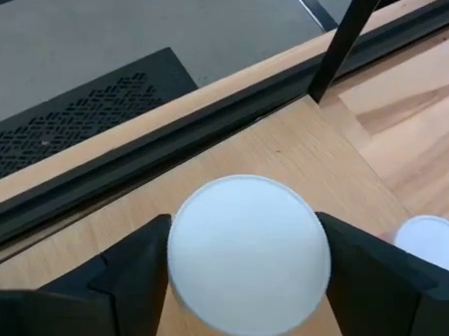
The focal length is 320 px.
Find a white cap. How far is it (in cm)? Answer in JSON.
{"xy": [249, 249], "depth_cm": 8.7}
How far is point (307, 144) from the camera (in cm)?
17.8
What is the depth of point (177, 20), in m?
1.37
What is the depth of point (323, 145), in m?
0.18
